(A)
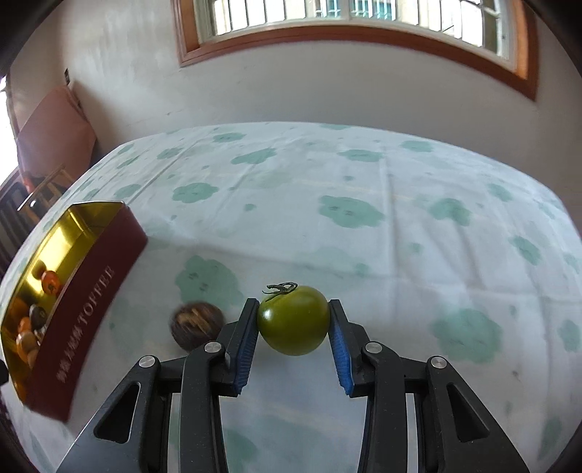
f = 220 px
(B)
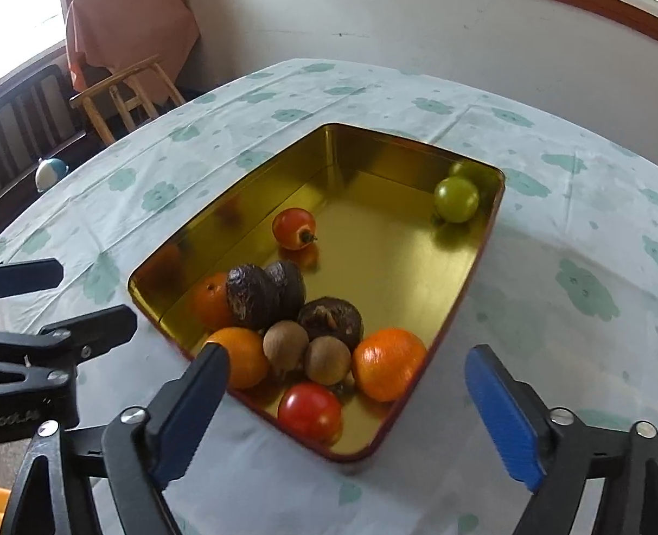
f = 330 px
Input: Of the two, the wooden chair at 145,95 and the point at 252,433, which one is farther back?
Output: the wooden chair at 145,95
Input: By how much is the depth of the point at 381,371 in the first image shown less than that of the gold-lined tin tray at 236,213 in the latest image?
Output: 18.9 cm
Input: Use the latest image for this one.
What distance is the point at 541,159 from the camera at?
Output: roughly 33.7 cm
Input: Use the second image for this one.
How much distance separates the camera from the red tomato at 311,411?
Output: roughly 15.2 cm
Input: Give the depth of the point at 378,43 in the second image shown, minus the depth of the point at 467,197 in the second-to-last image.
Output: 76.1 cm
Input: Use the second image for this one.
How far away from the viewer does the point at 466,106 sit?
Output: roughly 44.0 cm
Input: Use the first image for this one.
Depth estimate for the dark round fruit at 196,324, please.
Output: roughly 11.8 cm
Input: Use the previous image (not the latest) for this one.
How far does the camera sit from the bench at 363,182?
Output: roughly 23.7 cm
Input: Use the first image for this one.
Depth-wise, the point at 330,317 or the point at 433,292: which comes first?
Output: the point at 330,317
